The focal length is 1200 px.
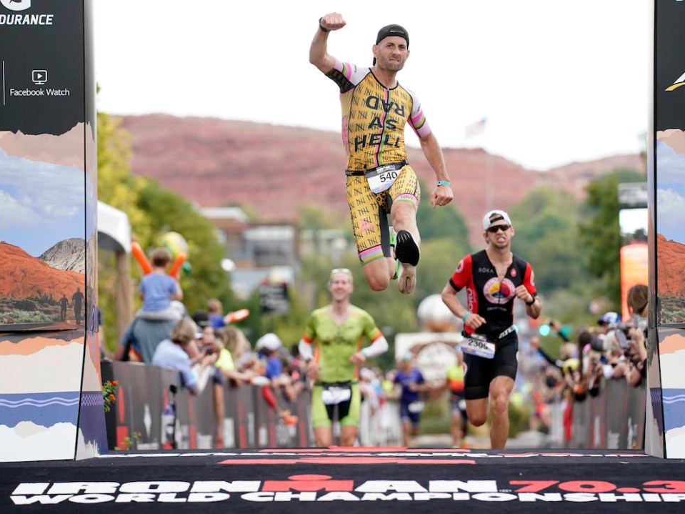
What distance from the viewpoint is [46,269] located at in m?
8.33

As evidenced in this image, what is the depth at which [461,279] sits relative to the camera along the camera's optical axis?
1028cm

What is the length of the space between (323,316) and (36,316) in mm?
4053

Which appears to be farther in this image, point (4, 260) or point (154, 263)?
point (154, 263)

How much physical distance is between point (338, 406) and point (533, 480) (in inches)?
206

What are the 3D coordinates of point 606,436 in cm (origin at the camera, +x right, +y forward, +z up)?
(324, 1468, -220)

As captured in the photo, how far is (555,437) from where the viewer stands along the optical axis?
23.6 m

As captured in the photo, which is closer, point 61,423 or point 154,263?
point 61,423

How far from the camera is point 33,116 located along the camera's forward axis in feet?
27.3

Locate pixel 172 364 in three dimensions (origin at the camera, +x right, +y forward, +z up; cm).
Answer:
(-187, 1319, -118)

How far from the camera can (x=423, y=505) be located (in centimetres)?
623

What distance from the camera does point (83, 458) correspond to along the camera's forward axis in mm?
8081

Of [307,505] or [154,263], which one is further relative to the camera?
[154,263]

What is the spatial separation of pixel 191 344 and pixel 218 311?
13.0 feet

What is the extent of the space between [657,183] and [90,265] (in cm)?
397

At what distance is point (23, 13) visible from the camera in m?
8.30

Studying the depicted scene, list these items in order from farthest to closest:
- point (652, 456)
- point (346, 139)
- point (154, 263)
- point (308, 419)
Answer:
point (308, 419) > point (154, 263) > point (346, 139) > point (652, 456)

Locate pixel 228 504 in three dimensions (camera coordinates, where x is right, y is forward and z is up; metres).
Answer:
(-0.60, 6.29, -1.30)

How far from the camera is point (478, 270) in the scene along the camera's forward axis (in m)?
10.3

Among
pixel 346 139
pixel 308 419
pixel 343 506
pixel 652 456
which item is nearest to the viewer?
pixel 343 506

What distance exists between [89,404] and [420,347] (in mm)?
35873

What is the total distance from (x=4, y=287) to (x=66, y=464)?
4.74 ft

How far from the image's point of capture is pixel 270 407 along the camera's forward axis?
61.0 feet
